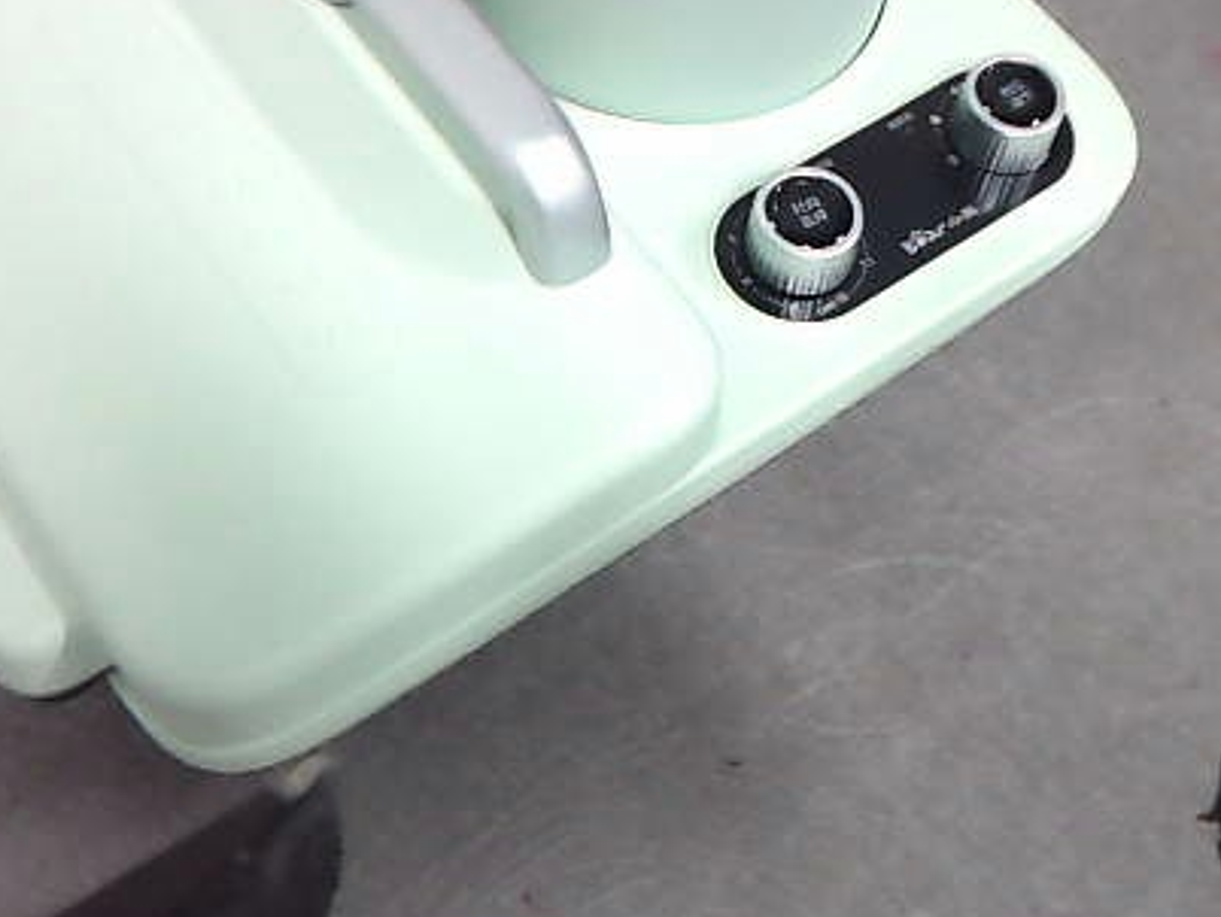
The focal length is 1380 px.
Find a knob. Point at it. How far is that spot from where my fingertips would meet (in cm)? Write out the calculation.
Where the fingertips would meet: at (793, 803), depth ≈ 12.3 cm
Knob: at (809, 220), depth ≈ 39.7 cm
Ahead = object depth - fingertip depth = 39.7 - 12.3 = 27.4 cm
Right of the fingertips ≈ 0.7 cm
Down from the fingertips ≈ -10.2 cm
Total distance = sqrt(ahead^2 + right^2 + down^2) = sqrt(27.4^2 + 0.7^2 + (-10.2)^2) = 29.2 cm
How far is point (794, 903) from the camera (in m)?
0.386
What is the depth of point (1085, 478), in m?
0.460
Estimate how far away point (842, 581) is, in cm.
43.0
